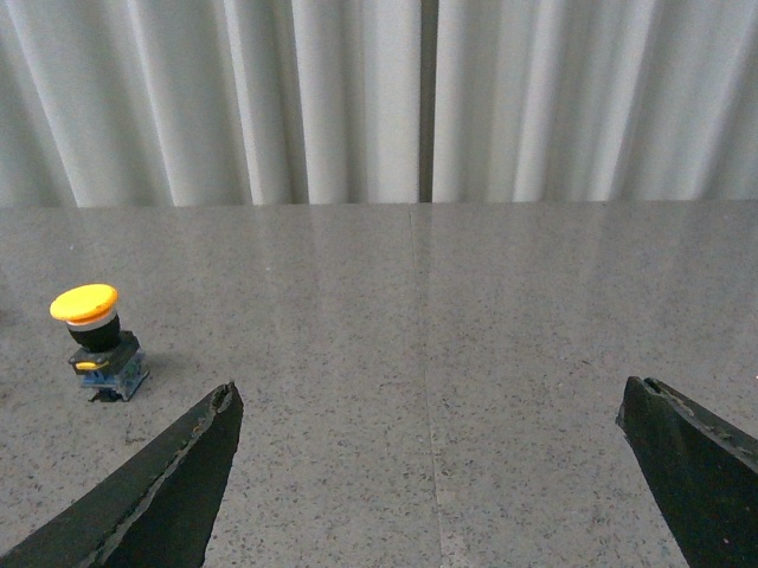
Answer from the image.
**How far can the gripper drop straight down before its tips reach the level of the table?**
about 6.3 inches

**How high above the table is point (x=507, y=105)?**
about 4.8 inches

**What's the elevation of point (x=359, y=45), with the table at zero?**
about 7.6 inches

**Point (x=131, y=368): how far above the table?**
about 0.8 inches

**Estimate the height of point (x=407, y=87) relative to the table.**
about 5.8 inches

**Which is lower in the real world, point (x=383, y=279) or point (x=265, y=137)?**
point (x=383, y=279)

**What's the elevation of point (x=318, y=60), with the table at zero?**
about 7.0 inches

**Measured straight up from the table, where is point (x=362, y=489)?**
about 0.0 inches

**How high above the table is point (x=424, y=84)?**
about 5.8 inches

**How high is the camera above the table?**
about 9.1 inches

